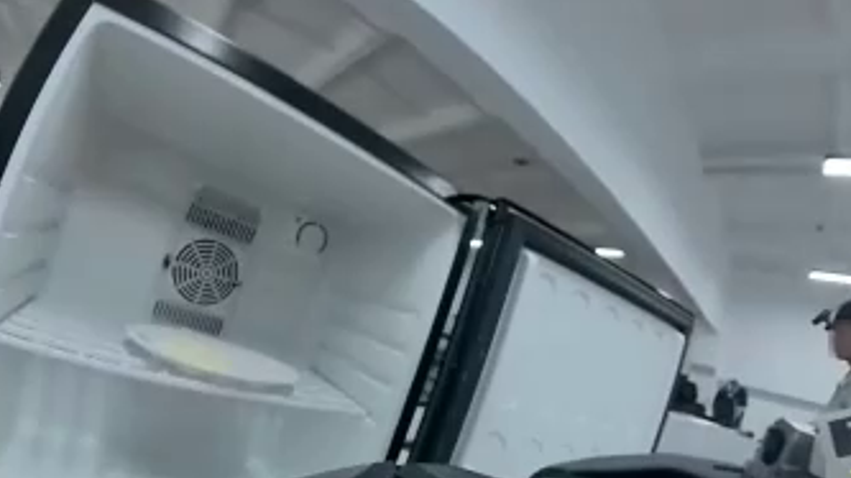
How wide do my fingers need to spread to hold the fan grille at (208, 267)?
81 mm
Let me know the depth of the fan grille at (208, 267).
448 mm
